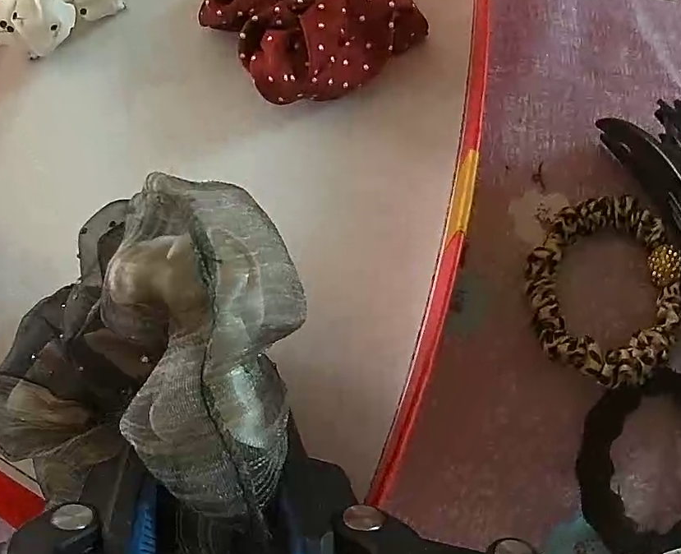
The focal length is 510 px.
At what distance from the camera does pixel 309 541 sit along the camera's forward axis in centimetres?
7.5

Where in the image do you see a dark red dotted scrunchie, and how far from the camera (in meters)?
[311, 21], 0.144 meters

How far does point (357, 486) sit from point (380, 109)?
119mm

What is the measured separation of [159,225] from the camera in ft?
0.324

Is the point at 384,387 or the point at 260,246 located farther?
the point at 384,387

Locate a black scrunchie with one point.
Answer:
[642, 487]

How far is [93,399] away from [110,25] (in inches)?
7.21

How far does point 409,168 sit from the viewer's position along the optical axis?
15.9 cm

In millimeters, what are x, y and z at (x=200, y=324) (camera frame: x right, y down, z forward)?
(-25, 9, 89)

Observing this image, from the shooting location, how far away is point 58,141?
181 millimetres

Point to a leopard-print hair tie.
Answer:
(603, 288)

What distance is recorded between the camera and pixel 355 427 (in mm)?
136

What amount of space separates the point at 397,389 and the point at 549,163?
0.090 metres

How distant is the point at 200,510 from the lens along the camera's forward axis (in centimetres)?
8.4

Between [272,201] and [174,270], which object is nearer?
[174,270]

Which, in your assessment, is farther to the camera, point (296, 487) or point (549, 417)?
point (549, 417)

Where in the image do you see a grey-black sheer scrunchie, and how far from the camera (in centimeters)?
(167, 321), 9.4 centimeters

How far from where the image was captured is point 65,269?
0.530 ft

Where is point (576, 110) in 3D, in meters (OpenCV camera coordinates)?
(0.089, -0.059, 0.164)

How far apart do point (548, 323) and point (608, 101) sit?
0.093 meters

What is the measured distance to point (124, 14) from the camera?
202 millimetres
